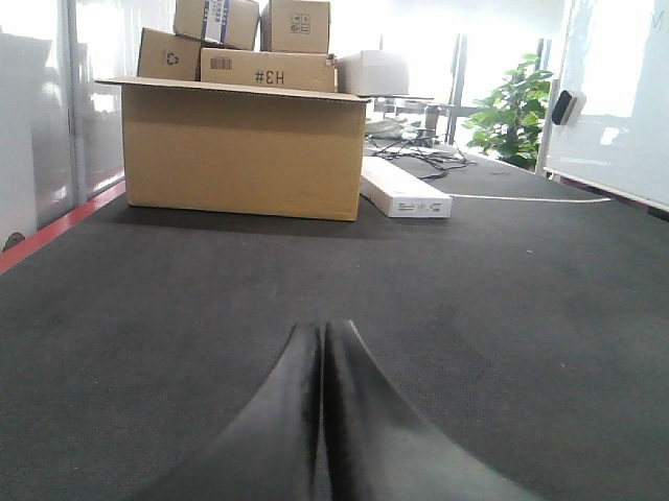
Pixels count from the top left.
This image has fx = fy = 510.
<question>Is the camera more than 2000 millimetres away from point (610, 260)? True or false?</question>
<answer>false</answer>
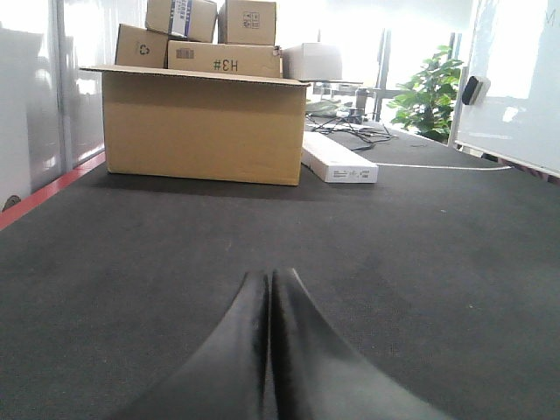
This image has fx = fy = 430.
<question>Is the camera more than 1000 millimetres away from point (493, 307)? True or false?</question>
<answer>false</answer>
